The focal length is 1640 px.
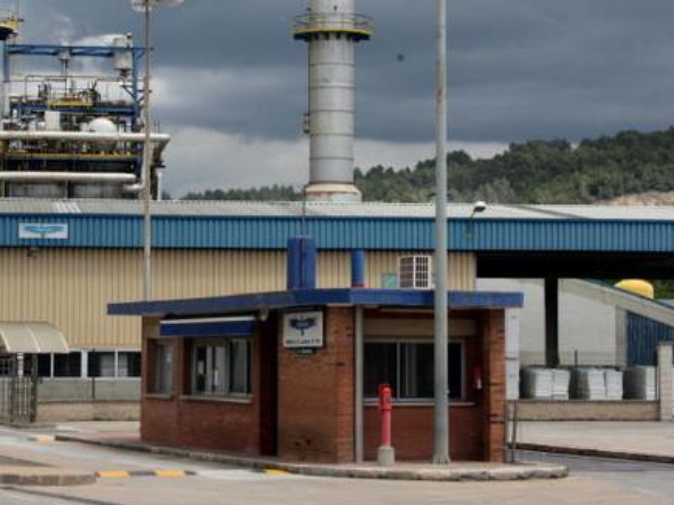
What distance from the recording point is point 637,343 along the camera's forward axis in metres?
78.2

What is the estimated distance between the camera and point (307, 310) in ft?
95.9

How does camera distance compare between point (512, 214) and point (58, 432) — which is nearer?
point (58, 432)

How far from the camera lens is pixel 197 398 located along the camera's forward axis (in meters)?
33.5

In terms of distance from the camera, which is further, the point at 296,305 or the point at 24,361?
the point at 24,361

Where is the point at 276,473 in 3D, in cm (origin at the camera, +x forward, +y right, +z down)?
(2856, -105, 384)

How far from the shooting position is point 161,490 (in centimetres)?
2514

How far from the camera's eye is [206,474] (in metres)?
28.3

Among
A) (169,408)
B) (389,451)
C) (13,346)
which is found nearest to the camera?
(389,451)

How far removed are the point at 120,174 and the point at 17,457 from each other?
4780 cm

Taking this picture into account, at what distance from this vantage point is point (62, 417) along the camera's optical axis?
48.8m

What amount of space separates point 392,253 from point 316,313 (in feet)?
86.5

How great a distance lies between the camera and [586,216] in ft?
188

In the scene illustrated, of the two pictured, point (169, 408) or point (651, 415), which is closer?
point (169, 408)

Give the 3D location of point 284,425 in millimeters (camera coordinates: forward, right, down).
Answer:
(30264, -970, 3181)

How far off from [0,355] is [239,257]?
28.6ft

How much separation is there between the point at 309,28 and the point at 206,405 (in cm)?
4261

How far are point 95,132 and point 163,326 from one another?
4517 centimetres

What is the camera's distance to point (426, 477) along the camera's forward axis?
2717cm

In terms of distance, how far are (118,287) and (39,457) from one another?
72.9 feet

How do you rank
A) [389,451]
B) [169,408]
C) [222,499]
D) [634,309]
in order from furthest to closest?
1. [634,309]
2. [169,408]
3. [389,451]
4. [222,499]

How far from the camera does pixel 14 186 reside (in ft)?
260

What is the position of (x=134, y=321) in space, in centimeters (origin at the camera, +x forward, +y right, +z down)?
(5418, -670, 228)
